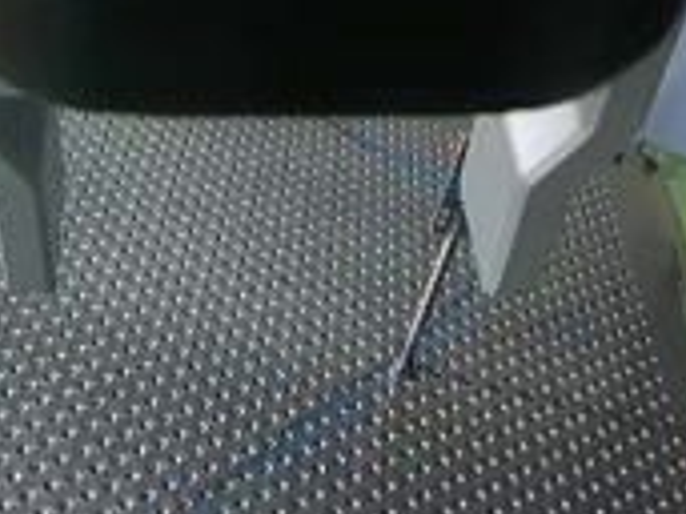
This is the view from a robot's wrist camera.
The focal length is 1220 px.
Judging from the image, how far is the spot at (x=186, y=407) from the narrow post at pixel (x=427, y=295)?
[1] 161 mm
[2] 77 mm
1

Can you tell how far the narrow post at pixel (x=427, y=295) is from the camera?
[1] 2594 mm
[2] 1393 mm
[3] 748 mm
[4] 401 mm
3

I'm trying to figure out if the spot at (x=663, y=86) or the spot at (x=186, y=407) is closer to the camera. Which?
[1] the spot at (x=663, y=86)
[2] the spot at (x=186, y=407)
2

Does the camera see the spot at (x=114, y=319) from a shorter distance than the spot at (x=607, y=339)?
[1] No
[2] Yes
2

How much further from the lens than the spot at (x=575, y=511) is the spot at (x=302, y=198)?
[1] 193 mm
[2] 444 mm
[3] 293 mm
1

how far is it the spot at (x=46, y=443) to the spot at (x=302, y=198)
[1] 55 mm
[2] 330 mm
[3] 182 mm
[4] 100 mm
2

